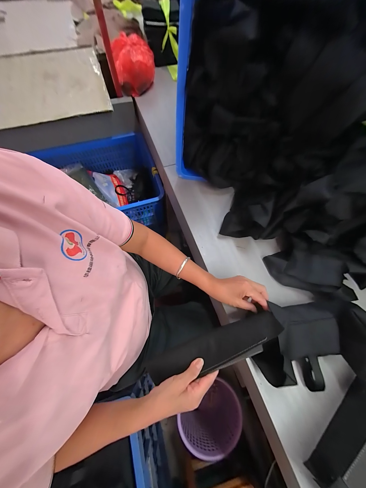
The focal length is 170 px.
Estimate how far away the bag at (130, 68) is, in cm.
71.7
